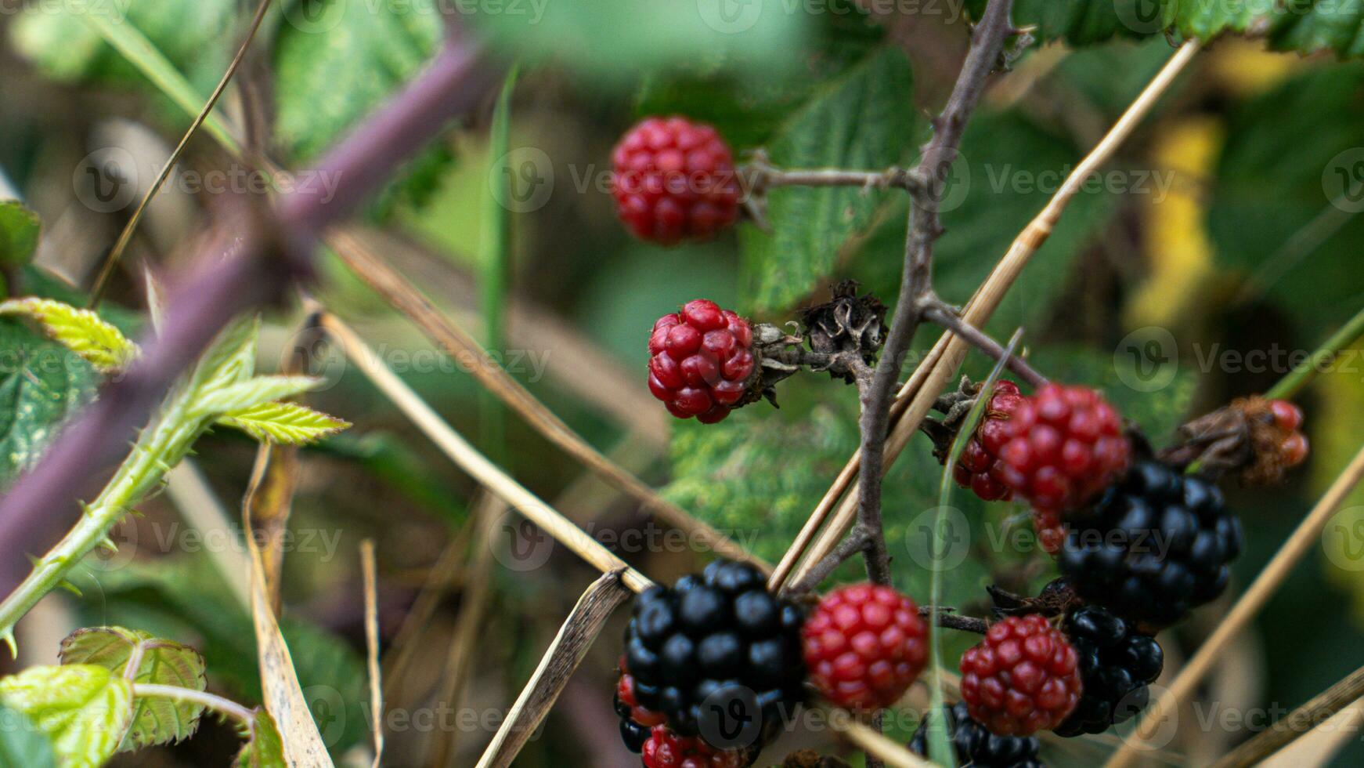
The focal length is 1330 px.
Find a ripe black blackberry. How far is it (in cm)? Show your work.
Location: (718, 655)
Endpoints: (648, 591), (788, 716)
Apparent span = sqrt((788 - 648)**2 + (716 - 591)**2) = 188 px
Physical span ~ 1.8 cm
Depth = focal length * physical span / apparent span = 1330 * 1.8 / 188 = 12.7 cm
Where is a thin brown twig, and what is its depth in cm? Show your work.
Location: (978, 318)
Endpoints: (777, 584), (1191, 40)
Apparent span = sqrt((1191 - 777)**2 + (584 - 40)**2) = 684 px
Physical span ~ 7.9 cm
Depth = focal length * physical span / apparent span = 1330 * 7.9 / 684 = 15.4 cm
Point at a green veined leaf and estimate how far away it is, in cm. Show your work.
Location: (830, 141)
Endpoints: (761, 310), (895, 48)
Apparent span = sqrt((895 - 761)**2 + (310 - 48)**2) = 294 px
Physical span ~ 4.3 cm
Depth = focal length * physical span / apparent span = 1330 * 4.3 / 294 = 19.5 cm
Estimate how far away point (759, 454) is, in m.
0.192
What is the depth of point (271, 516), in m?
0.194
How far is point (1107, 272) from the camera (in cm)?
27.1
